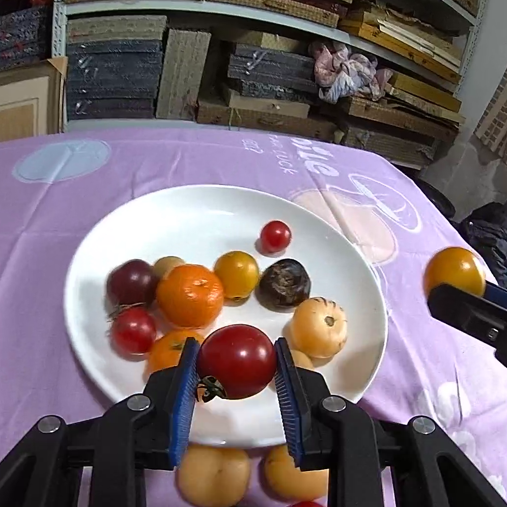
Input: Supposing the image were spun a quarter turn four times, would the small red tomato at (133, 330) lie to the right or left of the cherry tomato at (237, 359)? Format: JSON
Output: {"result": "left"}
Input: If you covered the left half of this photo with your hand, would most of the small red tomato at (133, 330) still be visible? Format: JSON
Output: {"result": "no"}
